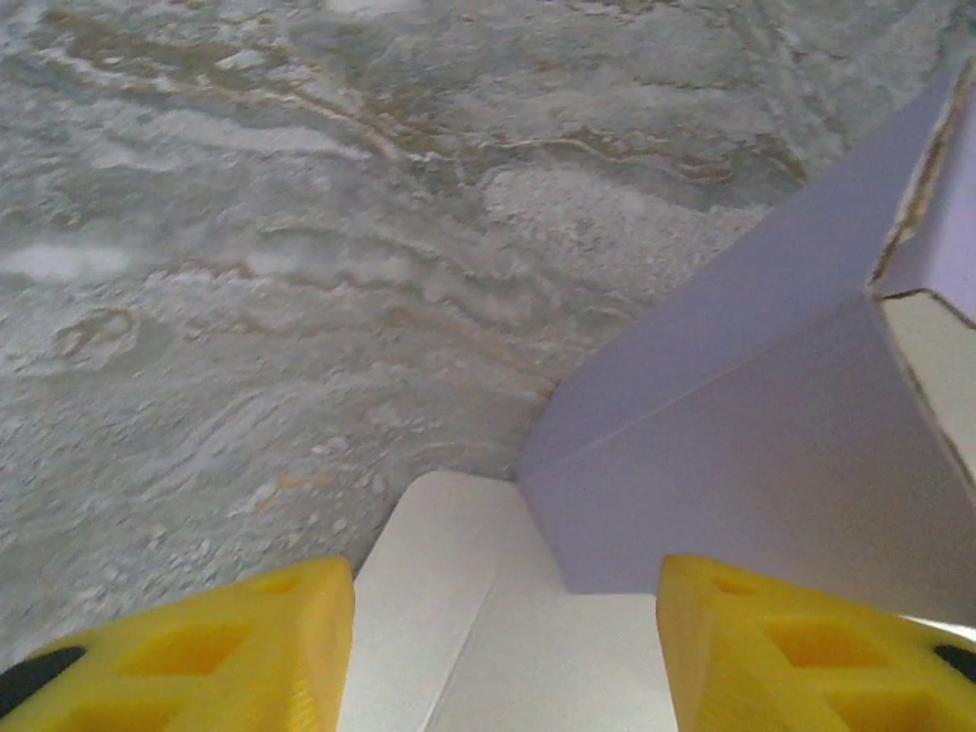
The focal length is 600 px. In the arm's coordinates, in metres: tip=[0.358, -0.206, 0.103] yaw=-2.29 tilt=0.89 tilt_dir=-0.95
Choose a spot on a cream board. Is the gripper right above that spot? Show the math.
Cream board: at (473, 641)
Going straight down, the gripper lands at: (422, 608)
Gap right in the image ~ 0.015 m
Gap up in the image ~ -0.008 m
Image right, in the arm's axes = (cos(yaw), sin(yaw)) = (cos(-2.29), sin(-2.29)) = (-0.659, -0.752)
Image up, in the arm's axes = (-sin(yaw), cos(yaw)) = (0.752, -0.659)
Move = gap right * image right + gap up * image up = 0.015 * (-0.659, -0.752) + (-0.008) * (0.752, -0.659) = (-0.016, -0.006) m
Goal = tip + move = (0.358, -0.206) + (-0.016, -0.006) = (0.342, -0.212) m
Length of the move = sqrt((-0.016)**2 + (-0.006)**2) = 0.017 m
Lined up (within 0.02 m)? 0.017 < 0.02, so yes
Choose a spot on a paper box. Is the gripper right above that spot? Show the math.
Paper box: at (778, 426)
Going straight down, the gripper lands at: (422, 608)
Gap right in the image ~ 0.038 m
Gap up in the image ~ 0.024 m
Image right, in the arm's axes = (cos(yaw), sin(yaw)) = (cos(-2.29), sin(-2.29)) = (-0.659, -0.752)
Image up, in the arm's axes = (-sin(yaw), cos(yaw)) = (0.752, -0.659)
Move = gap right * image right + gap up * image up = 0.038 * (-0.659, -0.752) + 0.024 * (0.752, -0.659) = (-0.007, -0.044) m
Goal = tip + move = (0.358, -0.206) + (-0.007, -0.044) = (0.351, -0.250) m
Length of the move = sqrt((-0.007)**2 + (-0.044)**2) = 0.045 m
Lined up (within 0.02 m)? 0.045 >= 0.02, so no
